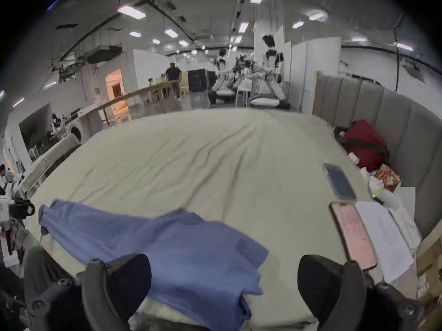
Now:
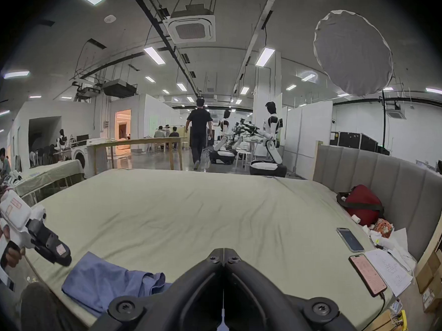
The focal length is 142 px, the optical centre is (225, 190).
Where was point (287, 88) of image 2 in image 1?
[293, 26]
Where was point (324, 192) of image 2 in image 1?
[321, 126]
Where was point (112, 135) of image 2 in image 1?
[106, 99]
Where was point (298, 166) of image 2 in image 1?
[304, 104]
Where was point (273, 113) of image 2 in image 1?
[272, 46]
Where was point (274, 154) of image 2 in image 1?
[276, 89]
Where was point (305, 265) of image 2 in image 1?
[258, 203]
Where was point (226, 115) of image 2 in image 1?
[222, 53]
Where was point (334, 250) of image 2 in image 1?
[310, 189]
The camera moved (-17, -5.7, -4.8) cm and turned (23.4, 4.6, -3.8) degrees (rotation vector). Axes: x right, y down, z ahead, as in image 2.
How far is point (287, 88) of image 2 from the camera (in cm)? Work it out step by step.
Same point in image 1: (293, 26)
Lens distortion: too large to triangulate
Depth by eye ≈ 604.1 cm
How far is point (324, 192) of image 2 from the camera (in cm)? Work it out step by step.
Same point in image 1: (321, 126)
Lens distortion: too large to triangulate
Depth by eye ≈ 83.9 cm
